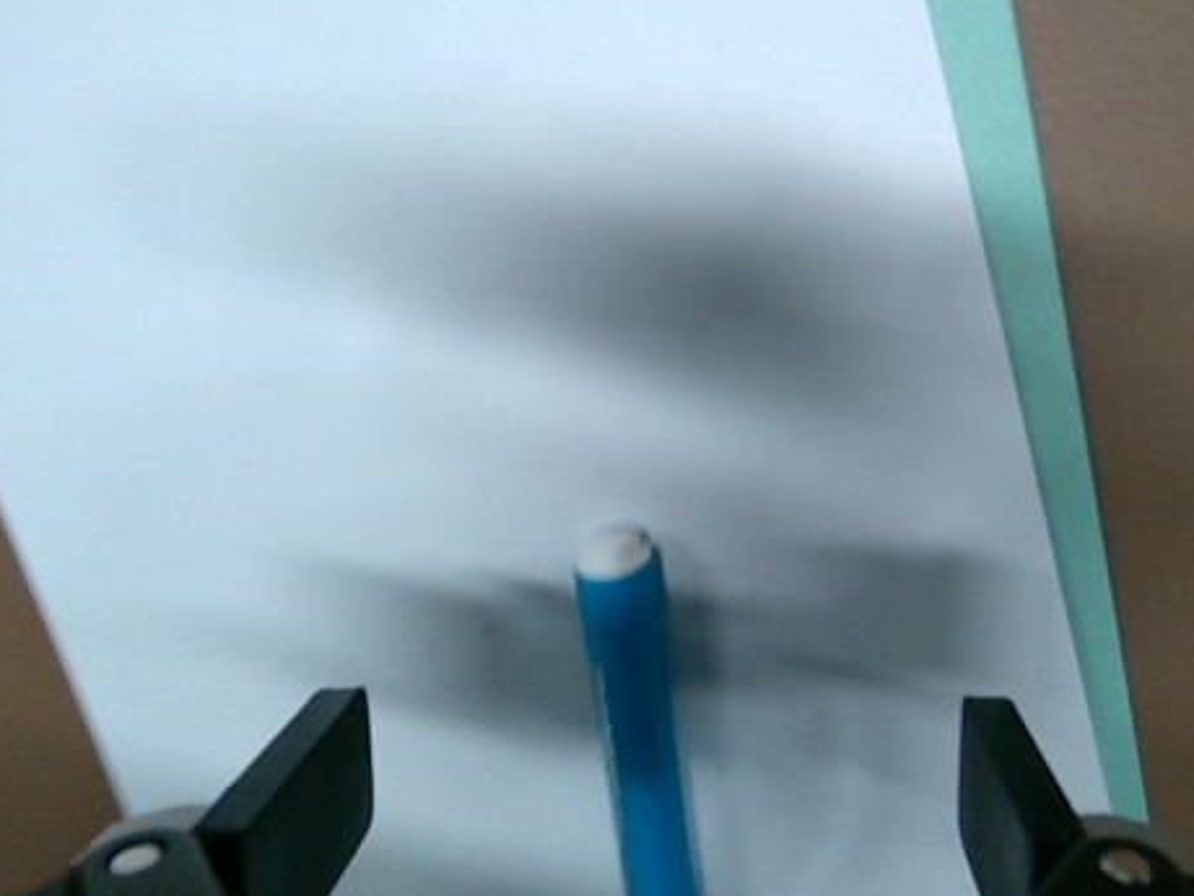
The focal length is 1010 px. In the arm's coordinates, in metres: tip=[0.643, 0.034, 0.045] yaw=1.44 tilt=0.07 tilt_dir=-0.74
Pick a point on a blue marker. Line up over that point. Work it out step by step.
Blue marker: pixel (616, 577)
Going straight down, the gripper lands at: (695, 604)
Error right in the picture ~ -0.014 m
Error up in the picture ~ 0.010 m
Picture right, in the arm's axes = (cos(yaw), sin(yaw)) = (cos(1.44), sin(1.44)) = (0.130, 0.991)
Picture up, in the arm's axes = (-sin(yaw), cos(yaw)) = (-0.991, 0.130)
Move = error right * picture right + error up * picture up = -0.014 * (0.130, 0.991) + 0.010 * (-0.991, 0.130) = (-0.012, -0.013) m
Target = tip + move = (0.643, 0.034) + (-0.012, -0.013) = (0.631, 0.021) m
Length of the move = sqrt((-0.012)**2 + (-0.013)**2) = 0.018 m
Lined up before moving (within 0.02 m)? 0.018 < 0.02, so yes
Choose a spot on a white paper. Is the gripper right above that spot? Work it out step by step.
White paper: pixel (437, 180)
Going straight down, the gripper lands at: (695, 604)
Error right in the picture ~ -0.048 m
Error up in the picture ~ 0.088 m
Picture right, in the arm's axes = (cos(yaw), sin(yaw)) = (cos(1.44), sin(1.44)) = (0.130, 0.991)
Picture up, in the arm's axes = (-sin(yaw), cos(yaw)) = (-0.991, 0.130)
Move = error right * picture right + error up * picture up = -0.048 * (0.130, 0.991) + 0.088 * (-0.991, 0.130) = (-0.093, -0.036) m
Target = tip + move = (0.643, 0.034) + (-0.093, -0.036) = (0.550, -0.002) m
Length of the move = sqrt((-0.093)**2 + (-0.036)**2) = 0.100 m
Lined up (within 0.02 m)? 0.100 >= 0.02, so no
